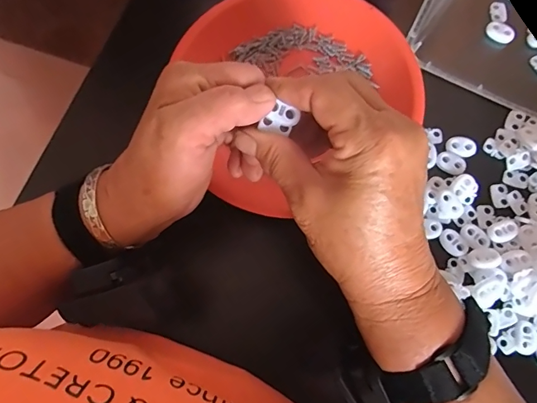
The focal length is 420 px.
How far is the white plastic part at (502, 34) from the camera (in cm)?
35.2
